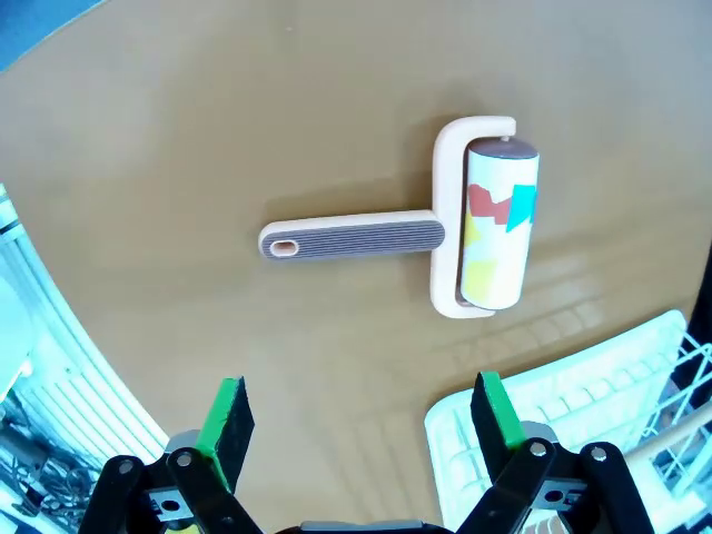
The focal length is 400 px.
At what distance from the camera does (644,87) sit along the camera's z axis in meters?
0.220

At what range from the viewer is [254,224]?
0.245m

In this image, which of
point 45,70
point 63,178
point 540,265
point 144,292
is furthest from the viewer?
point 540,265

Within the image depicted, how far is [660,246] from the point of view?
296 mm

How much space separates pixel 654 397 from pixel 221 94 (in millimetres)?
579

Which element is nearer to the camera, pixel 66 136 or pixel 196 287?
pixel 66 136

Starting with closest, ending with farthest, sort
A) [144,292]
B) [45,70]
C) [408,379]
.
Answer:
[45,70] → [144,292] → [408,379]

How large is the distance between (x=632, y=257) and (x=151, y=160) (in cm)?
38.0

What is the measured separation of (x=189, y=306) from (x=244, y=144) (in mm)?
123

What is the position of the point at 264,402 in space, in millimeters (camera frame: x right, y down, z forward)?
(-78, 110, 327)

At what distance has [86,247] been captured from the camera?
0.775 ft

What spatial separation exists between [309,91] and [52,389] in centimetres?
46.9

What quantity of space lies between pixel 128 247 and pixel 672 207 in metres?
0.438

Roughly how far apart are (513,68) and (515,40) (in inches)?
0.71

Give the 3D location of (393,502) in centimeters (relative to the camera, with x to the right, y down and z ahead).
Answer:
(4.7, 28.8, 45.0)

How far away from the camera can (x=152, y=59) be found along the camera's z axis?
185mm

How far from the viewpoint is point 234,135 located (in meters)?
0.215

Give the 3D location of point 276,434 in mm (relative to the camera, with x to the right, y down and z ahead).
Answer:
(-74, 150, 351)

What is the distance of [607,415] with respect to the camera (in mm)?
400

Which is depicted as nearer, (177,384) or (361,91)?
(361,91)

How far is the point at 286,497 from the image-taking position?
0.417 meters

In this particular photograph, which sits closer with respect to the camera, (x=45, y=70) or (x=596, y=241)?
(x=45, y=70)

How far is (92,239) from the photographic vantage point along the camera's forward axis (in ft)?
0.769
